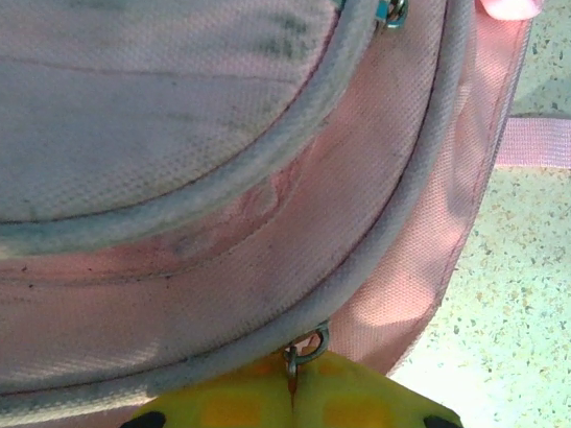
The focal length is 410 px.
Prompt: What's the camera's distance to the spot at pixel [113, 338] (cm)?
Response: Looks like 7.3cm.

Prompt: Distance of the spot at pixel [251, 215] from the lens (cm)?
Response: About 8.0cm from the camera.

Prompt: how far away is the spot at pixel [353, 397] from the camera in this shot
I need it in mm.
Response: Close to 69mm.

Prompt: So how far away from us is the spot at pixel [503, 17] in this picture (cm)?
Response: I'd estimate 13.3cm.

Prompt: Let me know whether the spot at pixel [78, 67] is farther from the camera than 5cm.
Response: Yes.

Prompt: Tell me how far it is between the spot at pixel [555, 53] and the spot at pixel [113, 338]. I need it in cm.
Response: I'd say 25.1cm.

